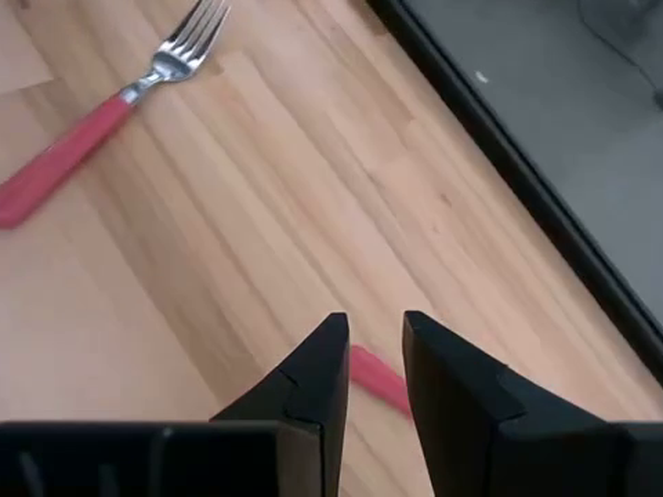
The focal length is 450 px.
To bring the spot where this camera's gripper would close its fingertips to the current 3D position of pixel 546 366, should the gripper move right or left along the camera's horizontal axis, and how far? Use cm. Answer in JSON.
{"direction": "right", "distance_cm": 14.1}

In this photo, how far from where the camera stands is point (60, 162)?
0.793ft

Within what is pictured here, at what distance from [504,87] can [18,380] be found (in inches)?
75.87

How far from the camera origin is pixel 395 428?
0.856ft

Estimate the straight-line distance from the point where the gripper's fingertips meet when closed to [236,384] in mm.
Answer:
155

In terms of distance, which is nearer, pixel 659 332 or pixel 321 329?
pixel 321 329

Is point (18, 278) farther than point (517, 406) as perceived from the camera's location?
Yes

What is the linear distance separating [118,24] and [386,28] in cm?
21.1

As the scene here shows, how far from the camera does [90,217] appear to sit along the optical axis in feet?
0.800

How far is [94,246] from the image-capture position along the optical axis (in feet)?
0.786

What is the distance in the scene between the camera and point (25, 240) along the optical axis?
22.9 cm

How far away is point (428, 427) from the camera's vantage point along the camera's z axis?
0.282 feet

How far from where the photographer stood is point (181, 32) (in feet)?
1.008

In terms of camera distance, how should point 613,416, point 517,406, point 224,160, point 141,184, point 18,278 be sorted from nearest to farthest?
point 517,406, point 18,278, point 141,184, point 224,160, point 613,416

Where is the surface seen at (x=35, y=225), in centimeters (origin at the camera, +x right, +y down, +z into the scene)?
(-15.4, -1.2, 23.3)

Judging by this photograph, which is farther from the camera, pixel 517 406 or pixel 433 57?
pixel 433 57

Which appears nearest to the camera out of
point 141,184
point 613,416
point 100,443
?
point 100,443

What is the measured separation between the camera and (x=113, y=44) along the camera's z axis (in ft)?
0.939

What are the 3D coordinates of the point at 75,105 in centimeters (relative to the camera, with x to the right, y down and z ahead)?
(-15.0, -8.4, 26.3)

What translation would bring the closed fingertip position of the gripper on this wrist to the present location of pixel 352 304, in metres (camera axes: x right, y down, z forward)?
(0.001, 0.016, 0.171)

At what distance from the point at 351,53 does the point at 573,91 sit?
1.977 metres

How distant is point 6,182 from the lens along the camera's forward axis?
231 mm

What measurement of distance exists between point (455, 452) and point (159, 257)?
0.697 ft

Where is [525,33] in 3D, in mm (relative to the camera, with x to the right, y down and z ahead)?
(862, -952, 1961)

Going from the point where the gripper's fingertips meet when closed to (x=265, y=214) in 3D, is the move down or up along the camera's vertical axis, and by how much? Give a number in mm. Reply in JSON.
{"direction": "up", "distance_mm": 40}

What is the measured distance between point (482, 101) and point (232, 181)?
22.0cm

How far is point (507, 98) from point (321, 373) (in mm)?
1937
